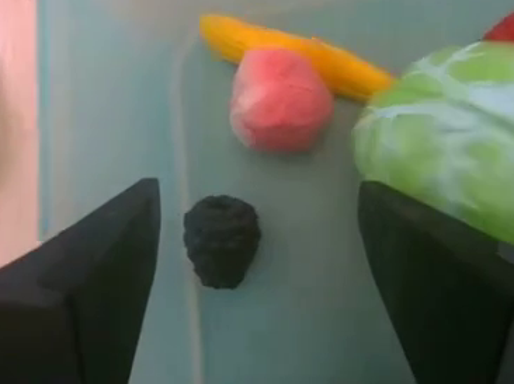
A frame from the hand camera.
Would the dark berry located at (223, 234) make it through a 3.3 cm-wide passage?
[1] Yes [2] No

1

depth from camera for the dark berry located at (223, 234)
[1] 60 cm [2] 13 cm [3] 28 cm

2

